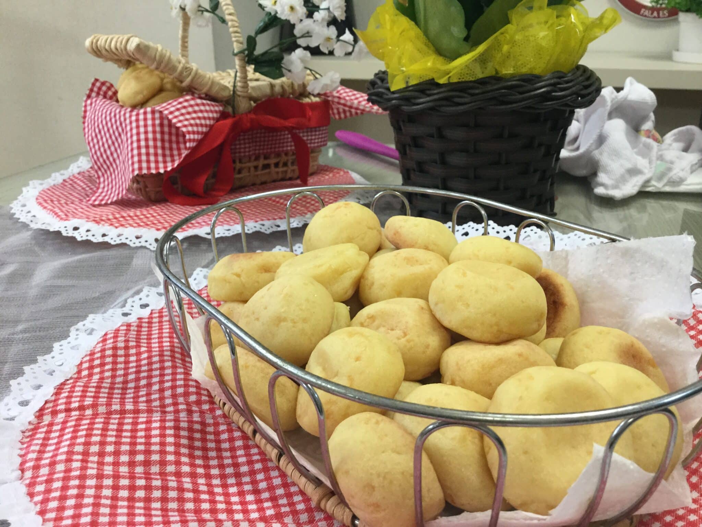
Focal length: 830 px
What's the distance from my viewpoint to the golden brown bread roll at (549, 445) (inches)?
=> It's about 15.7 in away.
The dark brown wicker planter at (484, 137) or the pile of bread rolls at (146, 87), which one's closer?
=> The dark brown wicker planter, by the look of it.
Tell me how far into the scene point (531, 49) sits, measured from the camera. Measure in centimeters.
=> Depth: 63.6 cm.
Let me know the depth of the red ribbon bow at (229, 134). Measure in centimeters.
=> About 79.2 cm.
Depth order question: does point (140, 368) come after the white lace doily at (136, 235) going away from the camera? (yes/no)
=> No
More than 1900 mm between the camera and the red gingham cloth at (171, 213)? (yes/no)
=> No
